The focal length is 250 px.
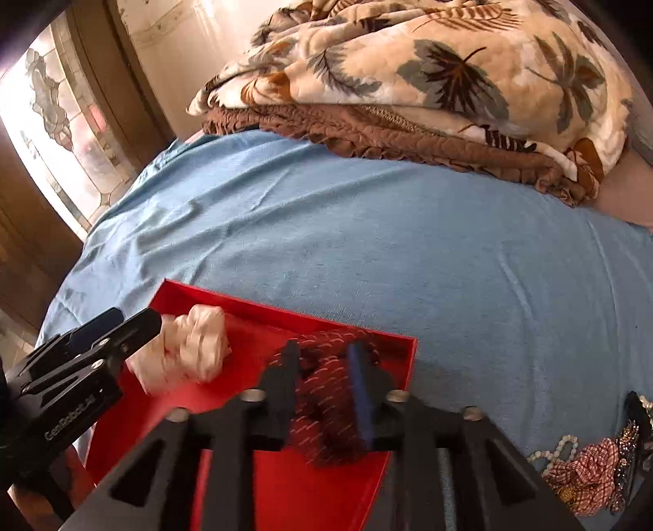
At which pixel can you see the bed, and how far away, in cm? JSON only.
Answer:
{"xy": [367, 245], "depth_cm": 24.4}

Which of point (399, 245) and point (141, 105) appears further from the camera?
point (141, 105)

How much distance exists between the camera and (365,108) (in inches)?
11.75

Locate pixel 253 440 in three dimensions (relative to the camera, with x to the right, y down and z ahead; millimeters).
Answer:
(-22, 50, 65)

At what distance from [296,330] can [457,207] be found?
0.745 ft

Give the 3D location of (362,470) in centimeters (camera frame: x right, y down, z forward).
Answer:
(2.7, 12.6, 13.2)

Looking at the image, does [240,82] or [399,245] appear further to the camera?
[240,82]

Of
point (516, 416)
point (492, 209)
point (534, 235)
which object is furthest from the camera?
point (492, 209)

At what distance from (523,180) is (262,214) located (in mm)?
383

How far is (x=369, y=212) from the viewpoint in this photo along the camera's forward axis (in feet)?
0.889

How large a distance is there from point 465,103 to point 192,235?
39.0 centimetres

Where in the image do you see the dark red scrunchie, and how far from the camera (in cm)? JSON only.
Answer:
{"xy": [326, 391], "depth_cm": 11.7}

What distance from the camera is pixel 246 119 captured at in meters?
0.435

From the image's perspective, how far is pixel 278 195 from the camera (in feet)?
1.043

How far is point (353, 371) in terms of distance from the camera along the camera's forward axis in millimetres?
103

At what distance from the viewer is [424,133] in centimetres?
28.7

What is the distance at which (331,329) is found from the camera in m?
0.170

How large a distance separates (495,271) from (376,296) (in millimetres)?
122

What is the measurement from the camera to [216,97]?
408mm
